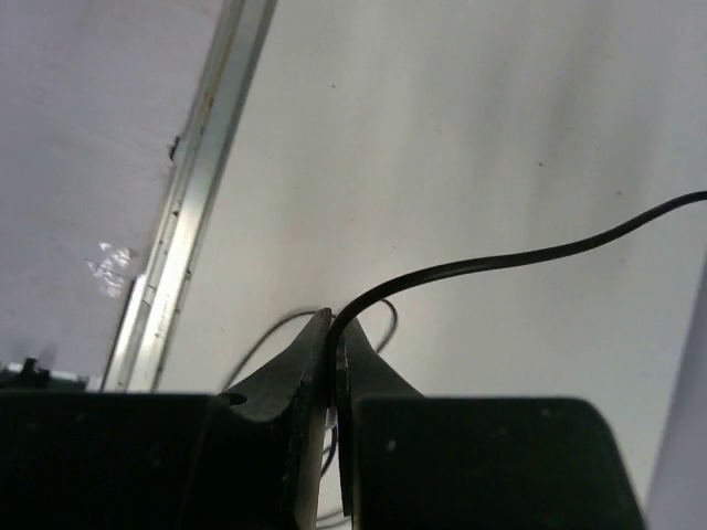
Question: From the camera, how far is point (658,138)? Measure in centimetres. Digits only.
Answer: 60.0

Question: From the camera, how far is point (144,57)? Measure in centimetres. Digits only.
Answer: 37.6

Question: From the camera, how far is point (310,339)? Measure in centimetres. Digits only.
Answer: 11.2

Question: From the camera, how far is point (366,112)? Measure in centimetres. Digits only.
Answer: 45.0

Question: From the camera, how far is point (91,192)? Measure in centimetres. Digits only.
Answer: 36.5

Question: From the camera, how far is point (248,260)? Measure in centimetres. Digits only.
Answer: 41.5

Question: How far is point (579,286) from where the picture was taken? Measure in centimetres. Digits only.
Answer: 56.0

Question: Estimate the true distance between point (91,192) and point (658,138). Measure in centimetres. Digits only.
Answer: 70.3

